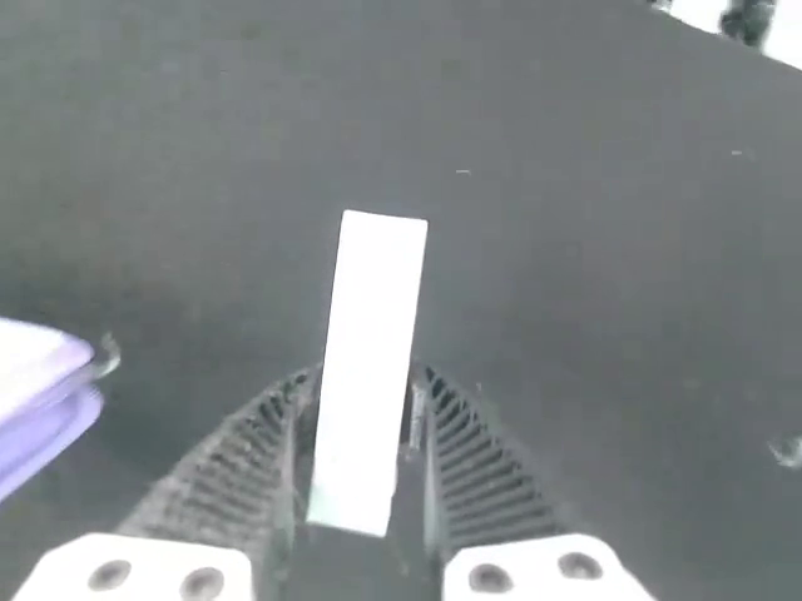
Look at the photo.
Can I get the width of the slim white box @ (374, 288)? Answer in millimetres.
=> 18 millimetres
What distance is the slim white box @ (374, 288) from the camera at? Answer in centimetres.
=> 12.3 centimetres
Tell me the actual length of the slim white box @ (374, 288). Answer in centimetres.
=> 6.8 centimetres
